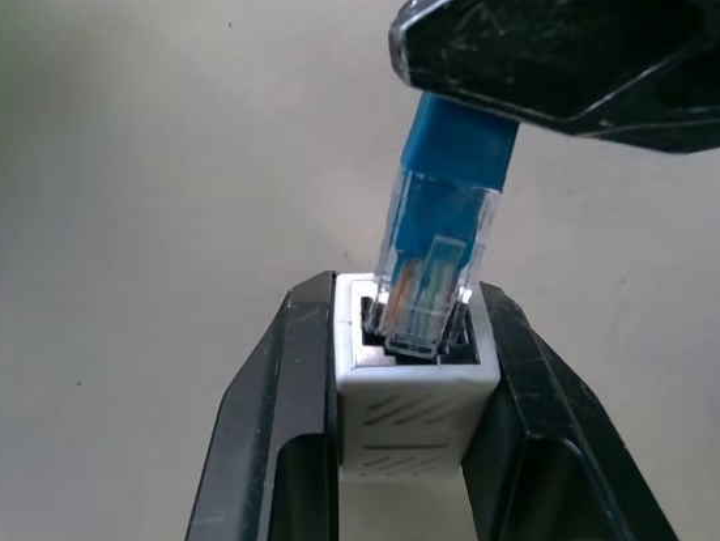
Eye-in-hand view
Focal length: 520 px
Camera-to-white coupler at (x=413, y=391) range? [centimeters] 6.7
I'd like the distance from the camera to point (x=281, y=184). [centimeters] 12.1
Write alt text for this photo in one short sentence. Black grippers hold a blue network plug at an angle over the socket of a white connector.
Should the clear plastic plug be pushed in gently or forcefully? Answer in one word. Gently
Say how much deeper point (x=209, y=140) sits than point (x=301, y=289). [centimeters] 3.9
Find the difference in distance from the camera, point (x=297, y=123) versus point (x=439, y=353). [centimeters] 5.7
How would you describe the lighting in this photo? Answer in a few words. Dim, soft and fairly even
